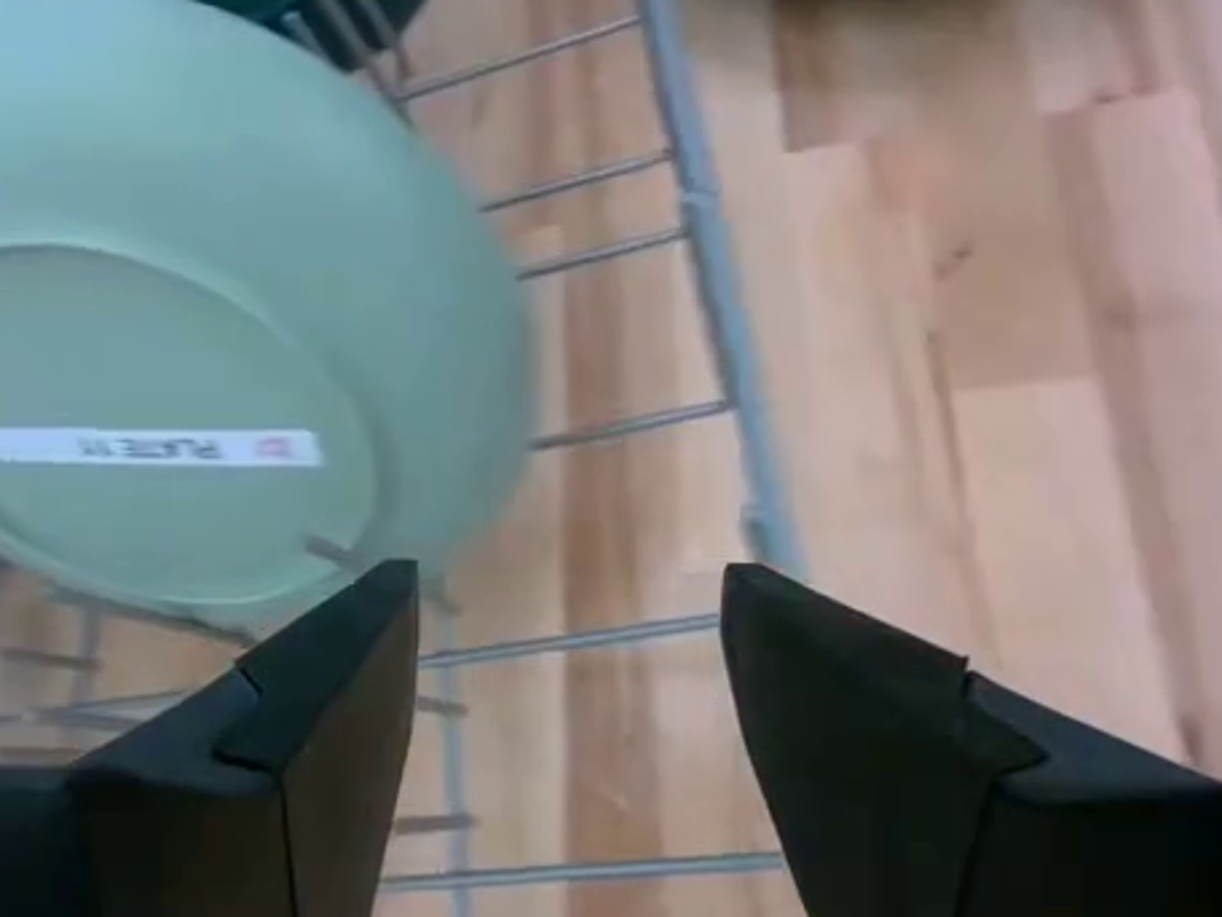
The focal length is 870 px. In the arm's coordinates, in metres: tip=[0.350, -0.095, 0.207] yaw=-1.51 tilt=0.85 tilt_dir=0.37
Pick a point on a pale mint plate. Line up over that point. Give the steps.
Pale mint plate: at (151, 298)
Spot straight below the gripper: (726, 765)
Offset right in the image ~ -0.092 m
Offset up in the image ~ 0.079 m
Image right, in the arm's axes = (cos(yaw), sin(yaw)) = (cos(-1.51), sin(-1.51)) = (0.061, -0.998)
Image up, in the arm's axes = (-sin(yaw), cos(yaw)) = (0.998, 0.061)
Move = offset right * image right + offset up * image up = -0.092 * (0.061, -0.998) + 0.079 * (0.998, 0.061) = (0.073, 0.097) m
Goal = tip + move = (0.350, -0.095) + (0.073, 0.097) = (0.423, 0.002) m
Length of the move = sqrt(0.073**2 + 0.097**2) = 0.121 m
Already lined up (within 0.02 m)? 0.121 >= 0.02, so no
